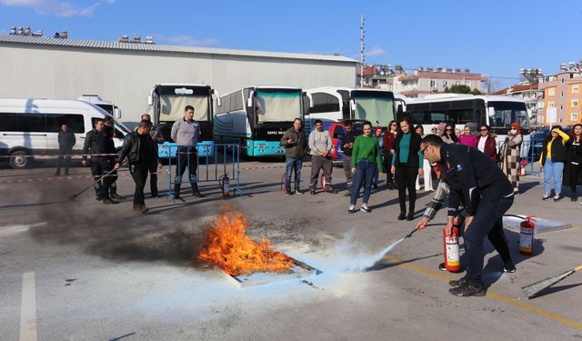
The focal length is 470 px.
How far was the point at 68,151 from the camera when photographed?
57.5 ft

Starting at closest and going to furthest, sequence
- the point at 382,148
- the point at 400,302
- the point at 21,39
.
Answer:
the point at 400,302 → the point at 382,148 → the point at 21,39

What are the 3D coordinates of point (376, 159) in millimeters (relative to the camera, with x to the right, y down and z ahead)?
(1779, -226, 9625)

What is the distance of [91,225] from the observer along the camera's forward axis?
27.4ft

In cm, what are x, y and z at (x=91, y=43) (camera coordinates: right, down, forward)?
(-1553, -991, 3619)

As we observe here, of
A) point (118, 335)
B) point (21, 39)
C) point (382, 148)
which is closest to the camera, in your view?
point (118, 335)

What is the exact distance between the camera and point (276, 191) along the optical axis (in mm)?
12570

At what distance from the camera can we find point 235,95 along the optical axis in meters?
24.2

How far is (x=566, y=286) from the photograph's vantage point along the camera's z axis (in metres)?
5.23

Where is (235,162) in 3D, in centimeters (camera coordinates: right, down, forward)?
(-259, -39, 2189)

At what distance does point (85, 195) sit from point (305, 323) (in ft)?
29.7

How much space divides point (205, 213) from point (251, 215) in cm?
95

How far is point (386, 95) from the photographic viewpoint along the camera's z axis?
21.7 metres

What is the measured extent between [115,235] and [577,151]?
10168 mm

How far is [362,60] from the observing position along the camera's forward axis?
45.7 m

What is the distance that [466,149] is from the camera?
488cm

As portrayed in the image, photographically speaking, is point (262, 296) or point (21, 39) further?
point (21, 39)

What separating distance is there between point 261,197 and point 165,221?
3.37 metres

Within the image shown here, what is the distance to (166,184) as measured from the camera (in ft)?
45.7

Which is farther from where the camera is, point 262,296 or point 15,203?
point 15,203

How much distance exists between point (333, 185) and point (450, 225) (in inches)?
317

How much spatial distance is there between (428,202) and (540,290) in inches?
249

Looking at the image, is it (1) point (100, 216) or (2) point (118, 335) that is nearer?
(2) point (118, 335)
